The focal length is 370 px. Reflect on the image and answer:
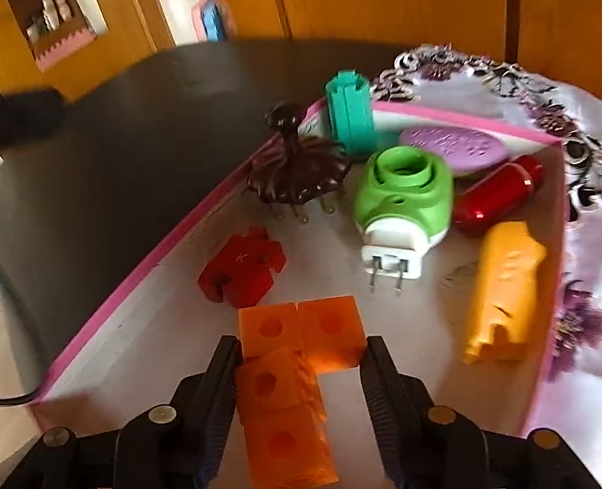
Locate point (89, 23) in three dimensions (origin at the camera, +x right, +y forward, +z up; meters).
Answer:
(-1.349, 1.723, 1.421)

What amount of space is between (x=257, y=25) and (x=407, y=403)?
2.358 ft

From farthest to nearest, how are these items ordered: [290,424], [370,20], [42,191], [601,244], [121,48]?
[121,48]
[370,20]
[42,191]
[601,244]
[290,424]

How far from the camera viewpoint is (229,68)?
49.4 centimetres

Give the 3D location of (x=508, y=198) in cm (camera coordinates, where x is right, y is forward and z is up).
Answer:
(11.4, 17.6, 2.6)

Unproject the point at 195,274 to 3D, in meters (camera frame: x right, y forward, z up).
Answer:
(-0.063, 0.211, -0.018)

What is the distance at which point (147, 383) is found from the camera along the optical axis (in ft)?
0.542

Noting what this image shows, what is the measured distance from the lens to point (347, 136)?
9.46 inches

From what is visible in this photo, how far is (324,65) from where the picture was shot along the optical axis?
0.420m

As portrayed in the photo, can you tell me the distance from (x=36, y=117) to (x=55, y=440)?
0.314 ft

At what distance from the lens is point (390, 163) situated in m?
0.188

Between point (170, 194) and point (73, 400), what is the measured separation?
0.180 meters

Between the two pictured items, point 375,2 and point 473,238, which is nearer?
point 473,238

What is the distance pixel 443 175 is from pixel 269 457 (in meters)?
0.155

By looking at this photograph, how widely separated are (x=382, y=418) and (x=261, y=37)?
2.307 feet

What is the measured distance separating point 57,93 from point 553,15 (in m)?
0.480

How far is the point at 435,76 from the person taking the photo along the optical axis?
33.5 cm

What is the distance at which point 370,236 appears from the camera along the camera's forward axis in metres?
0.170

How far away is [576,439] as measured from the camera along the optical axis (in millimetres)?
105

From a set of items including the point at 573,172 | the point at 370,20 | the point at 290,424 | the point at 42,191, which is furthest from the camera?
the point at 370,20

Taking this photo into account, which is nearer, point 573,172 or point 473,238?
point 473,238

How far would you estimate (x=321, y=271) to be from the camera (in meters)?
0.193

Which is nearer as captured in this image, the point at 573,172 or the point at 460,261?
the point at 460,261
